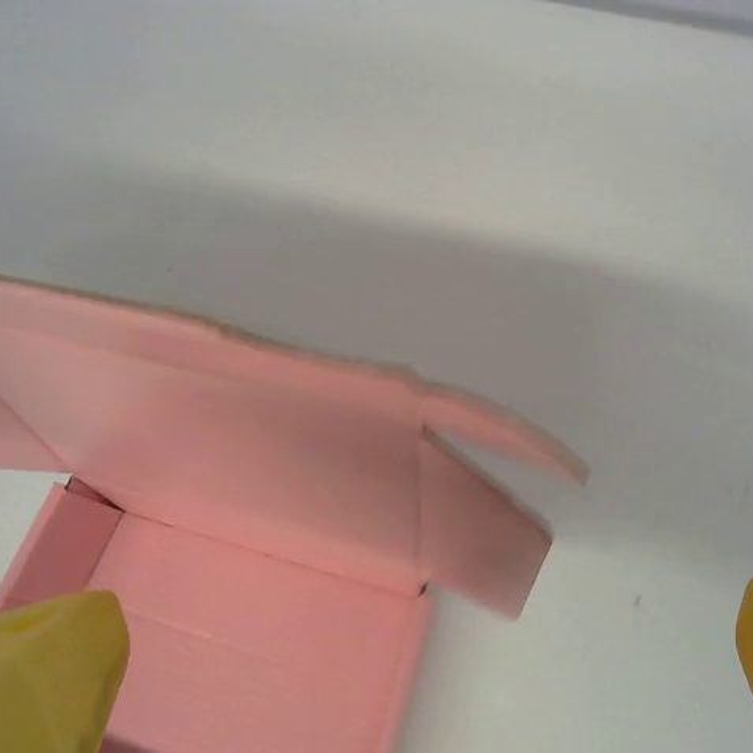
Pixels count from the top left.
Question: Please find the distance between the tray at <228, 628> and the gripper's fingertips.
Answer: 18.5cm

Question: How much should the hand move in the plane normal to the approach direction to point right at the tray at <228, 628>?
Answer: left 7.9cm / down 12.8cm

